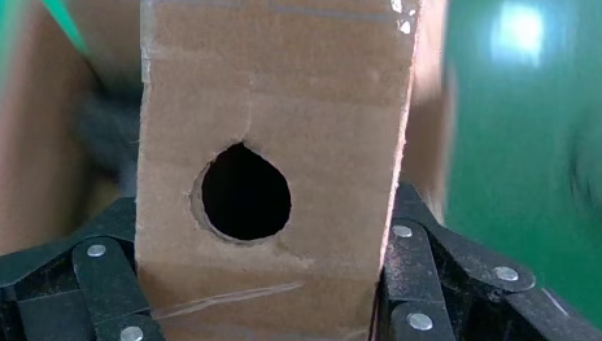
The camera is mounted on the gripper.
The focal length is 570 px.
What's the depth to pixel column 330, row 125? 3.9 inches
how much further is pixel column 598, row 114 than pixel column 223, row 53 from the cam 19.8 inches
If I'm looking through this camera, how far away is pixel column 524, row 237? 23.1 inches
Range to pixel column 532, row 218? 23.2 inches
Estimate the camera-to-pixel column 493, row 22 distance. 22.5 inches
